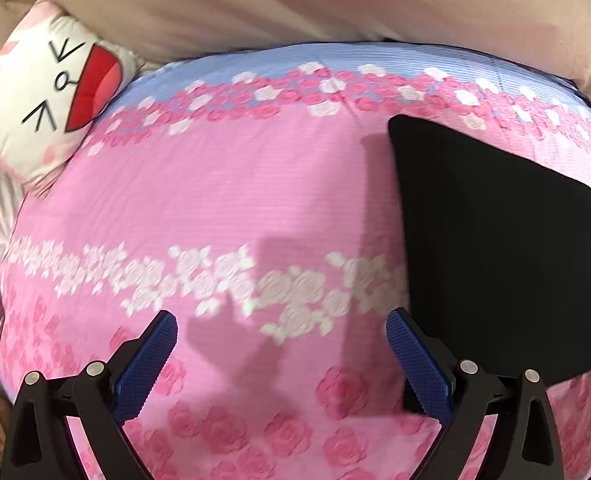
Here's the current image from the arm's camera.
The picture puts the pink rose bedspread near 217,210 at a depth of 24 centimetres.
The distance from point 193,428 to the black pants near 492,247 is 29 centimetres.
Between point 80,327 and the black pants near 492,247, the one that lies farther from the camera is point 80,327.
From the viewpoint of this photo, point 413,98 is 28 centimetres away.
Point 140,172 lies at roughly 29 centimetres from the camera.
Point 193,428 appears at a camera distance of 16 centimetres.
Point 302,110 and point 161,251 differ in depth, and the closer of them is point 161,251.
